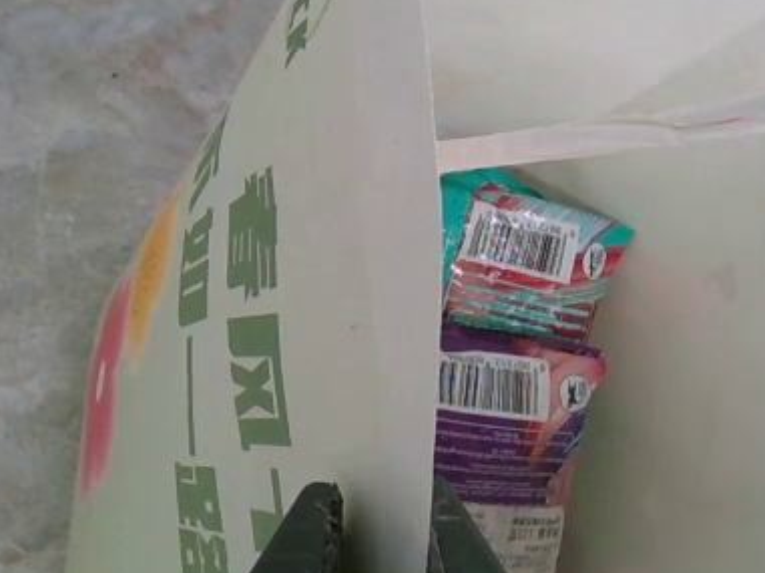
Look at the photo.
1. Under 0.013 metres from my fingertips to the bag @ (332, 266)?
Nope
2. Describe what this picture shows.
A gripper reaches toward an open pale bag with green Chinese characters on its side and two colourful barcoded packets inside.
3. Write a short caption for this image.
Two barcoded packets sit inside an open bag printed with green lettering.
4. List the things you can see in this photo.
paper bag, two colourful packets, gripper fingers, grey surface
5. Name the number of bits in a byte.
eight bits
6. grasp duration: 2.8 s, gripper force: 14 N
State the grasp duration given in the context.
2.8 s
